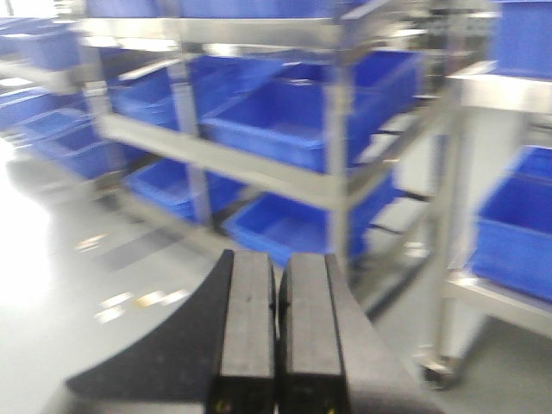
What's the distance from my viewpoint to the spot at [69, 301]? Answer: 69.1 inches
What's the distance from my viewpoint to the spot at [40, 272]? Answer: 75.4 inches
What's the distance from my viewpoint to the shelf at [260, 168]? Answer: 50.4 inches
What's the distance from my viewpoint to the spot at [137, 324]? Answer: 62.0 inches
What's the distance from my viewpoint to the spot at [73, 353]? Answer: 59.3 inches
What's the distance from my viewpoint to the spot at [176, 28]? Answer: 48.5 inches
